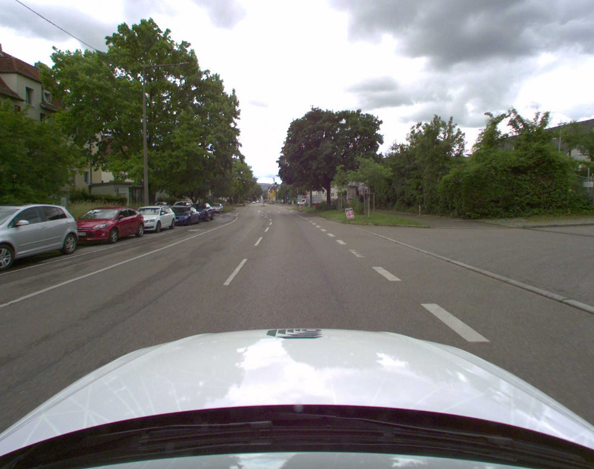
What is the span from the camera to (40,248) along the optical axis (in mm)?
9139

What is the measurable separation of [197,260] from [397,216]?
19481 mm

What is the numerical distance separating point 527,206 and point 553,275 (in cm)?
1514

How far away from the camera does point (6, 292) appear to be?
6.06m

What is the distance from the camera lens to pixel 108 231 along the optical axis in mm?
12746

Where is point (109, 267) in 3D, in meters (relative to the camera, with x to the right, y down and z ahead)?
(-4.64, 0.80, 8.27)

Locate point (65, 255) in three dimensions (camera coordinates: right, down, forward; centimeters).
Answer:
(-715, 63, 1025)

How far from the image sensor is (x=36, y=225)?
8.98 metres

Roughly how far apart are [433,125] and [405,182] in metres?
7.52

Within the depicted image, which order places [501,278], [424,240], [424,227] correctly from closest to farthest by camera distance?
1. [501,278]
2. [424,240]
3. [424,227]

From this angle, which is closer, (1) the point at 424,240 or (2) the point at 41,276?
(2) the point at 41,276

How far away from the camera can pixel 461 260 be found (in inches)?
339

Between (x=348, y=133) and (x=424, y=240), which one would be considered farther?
(x=348, y=133)

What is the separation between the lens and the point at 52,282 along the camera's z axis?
6.80 meters

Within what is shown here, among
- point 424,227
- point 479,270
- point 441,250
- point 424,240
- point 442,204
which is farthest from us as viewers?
point 442,204

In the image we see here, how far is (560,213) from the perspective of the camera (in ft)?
61.4

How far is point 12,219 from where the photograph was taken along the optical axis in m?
9.42

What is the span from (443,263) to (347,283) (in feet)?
10.6

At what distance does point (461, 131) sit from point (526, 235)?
1151 centimetres

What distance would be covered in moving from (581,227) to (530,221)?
8.40ft

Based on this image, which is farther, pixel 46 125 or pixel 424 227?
pixel 424 227

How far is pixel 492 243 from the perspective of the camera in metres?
11.5

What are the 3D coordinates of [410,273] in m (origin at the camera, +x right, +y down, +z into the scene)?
(2.45, 0.81, 7.36)
